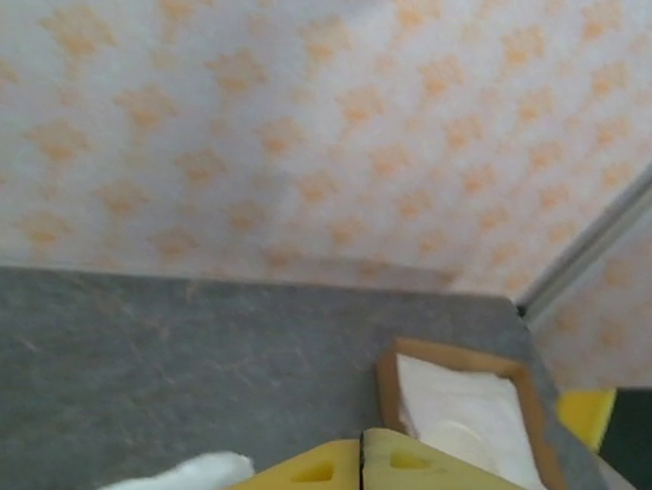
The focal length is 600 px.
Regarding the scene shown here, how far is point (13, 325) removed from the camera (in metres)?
0.638

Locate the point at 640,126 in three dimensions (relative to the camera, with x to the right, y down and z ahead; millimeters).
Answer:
(425, -160, 783)

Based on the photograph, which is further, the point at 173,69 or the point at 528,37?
the point at 528,37

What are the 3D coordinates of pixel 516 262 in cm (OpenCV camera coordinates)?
(31.2, 2.9, 96.8)

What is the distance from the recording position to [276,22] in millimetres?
565

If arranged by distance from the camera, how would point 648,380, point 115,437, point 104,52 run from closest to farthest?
point 104,52 < point 115,437 < point 648,380

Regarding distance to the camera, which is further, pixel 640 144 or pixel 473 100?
pixel 640 144

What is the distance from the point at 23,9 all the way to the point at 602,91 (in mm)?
628

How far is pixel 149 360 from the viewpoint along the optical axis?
2.206 feet

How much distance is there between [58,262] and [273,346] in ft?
0.881

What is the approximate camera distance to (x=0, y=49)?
0.532 metres

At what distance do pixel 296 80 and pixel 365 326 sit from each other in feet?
1.213

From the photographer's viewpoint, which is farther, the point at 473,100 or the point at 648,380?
the point at 648,380

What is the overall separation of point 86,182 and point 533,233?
636mm

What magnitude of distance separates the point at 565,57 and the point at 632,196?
0.315 meters

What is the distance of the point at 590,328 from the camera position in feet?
3.127

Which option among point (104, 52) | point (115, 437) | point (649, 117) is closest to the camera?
point (104, 52)

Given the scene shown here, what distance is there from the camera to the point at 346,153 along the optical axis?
2.328 feet

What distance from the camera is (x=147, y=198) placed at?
27.26 inches

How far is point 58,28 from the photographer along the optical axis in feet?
1.733

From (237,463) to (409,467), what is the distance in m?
0.292

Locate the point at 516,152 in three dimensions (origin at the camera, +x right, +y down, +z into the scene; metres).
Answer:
(0.249, -0.121, 0.770)

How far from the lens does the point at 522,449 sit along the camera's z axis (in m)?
0.765
